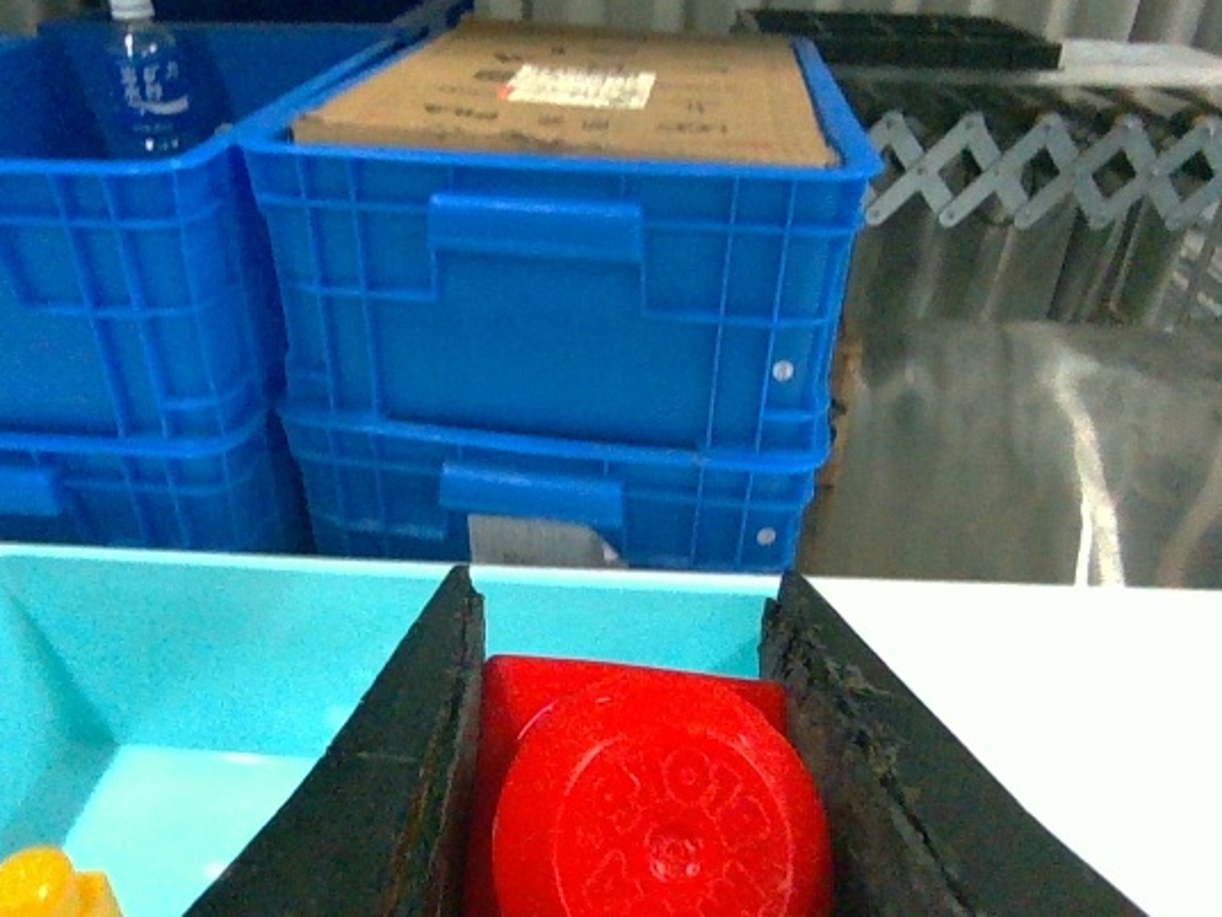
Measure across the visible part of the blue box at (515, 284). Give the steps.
Actual span ≈ 30.1 cm
Edge pixels: (286, 316), (853, 239)
Apparent span = sqrt((853 - 286)^2 + (316 - 239)^2) = 572 px
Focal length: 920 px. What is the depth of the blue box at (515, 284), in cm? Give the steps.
Depth = focal length * actual span / apparent span = 920 * 30.1 / 572 = 48.4 cm
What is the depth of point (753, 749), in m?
0.074
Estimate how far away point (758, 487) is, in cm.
50.4
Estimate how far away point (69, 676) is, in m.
0.375
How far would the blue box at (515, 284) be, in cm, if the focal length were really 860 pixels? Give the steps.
Depth = focal length * actual span / apparent span = 860 * 30.1 / 572 = 45.3 cm
